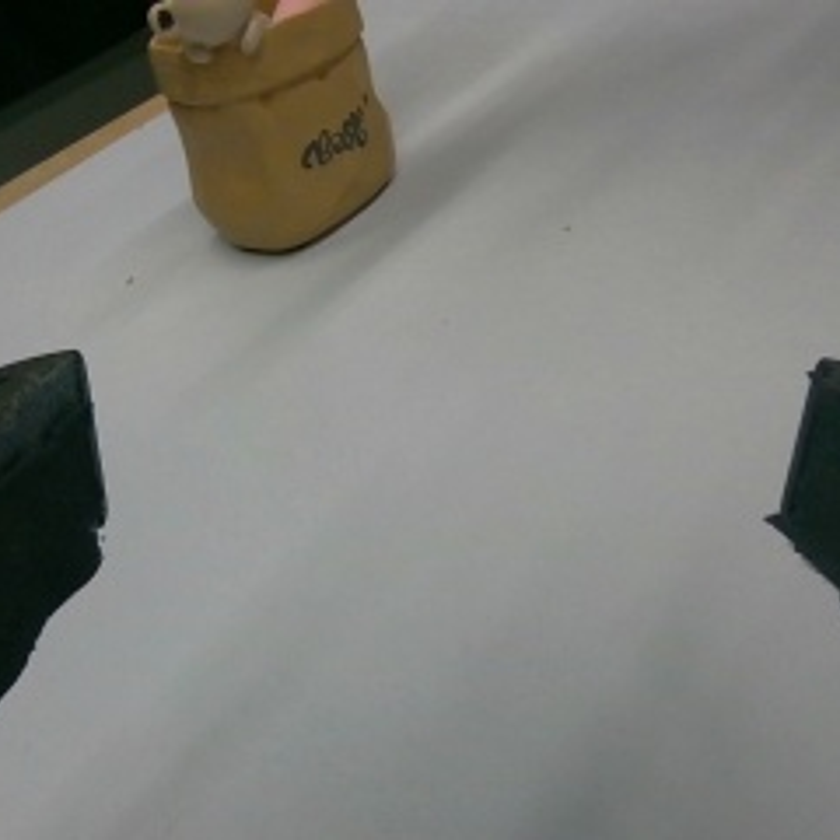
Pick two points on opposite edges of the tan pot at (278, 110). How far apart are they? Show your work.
Real span ≈ 7.6 cm
Edge pixels: (186, 153), (379, 101)
Span in the image = sqrt((379 - 186)^2 + (153 - 101)^2) = 200 px
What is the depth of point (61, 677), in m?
0.180
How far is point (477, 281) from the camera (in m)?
0.252
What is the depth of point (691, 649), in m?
0.148
